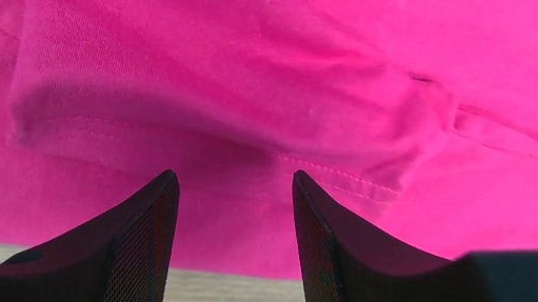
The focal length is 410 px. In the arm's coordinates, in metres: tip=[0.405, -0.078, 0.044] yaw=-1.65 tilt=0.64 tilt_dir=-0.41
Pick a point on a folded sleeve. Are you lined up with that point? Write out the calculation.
Folded sleeve: at (205, 98)
Spot straight below the gripper: (226, 159)
Error right in the picture ≈ -0.008 m
Error up in the picture ≈ 0.027 m
Picture right, in the arm's axes = (cos(yaw), sin(yaw)) = (cos(-1.65), sin(-1.65)) = (-0.079, -0.997)
Picture up, in the arm's axes = (-sin(yaw), cos(yaw)) = (0.997, -0.079)
Move = error right · picture right + error up · picture up = -0.008 · (-0.079, -0.997) + 0.027 · (0.997, -0.079) = (0.028, 0.006) m
Goal = tip + move = (0.405, -0.078) + (0.028, 0.006) = (0.433, -0.072) m
Length of the move = √(0.028² + 0.006²) = 0.029 m
Lined up (within 0.02 m)? 0.029 ≥ 0.02, so no
